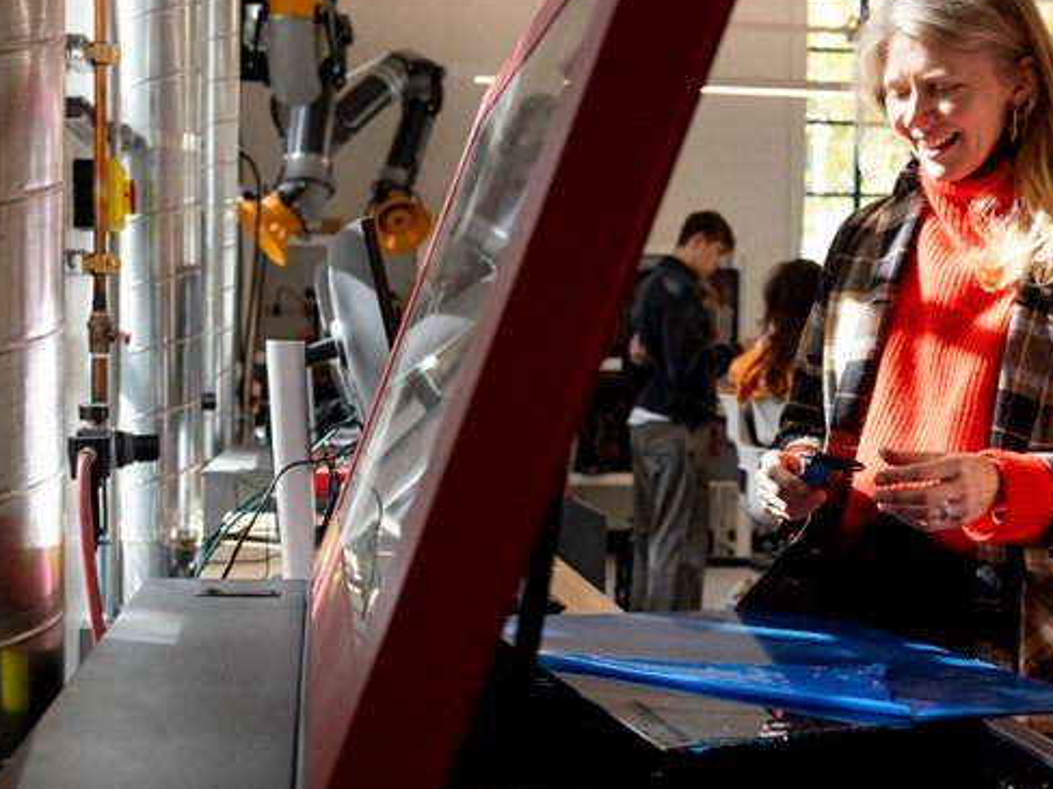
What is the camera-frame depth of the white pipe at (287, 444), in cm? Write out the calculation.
Edge pixels: (286, 339), (298, 580)
Actual span across the line of sight ≈ 29.1 cm
Span in the image = √((298 - 286)² + (580 - 339)²) = 241 px
Focal length ≈ 1690 px
Distance = focal length · actual span / span in the image = 1690 · 29.1 / 241 = 204.1 cm
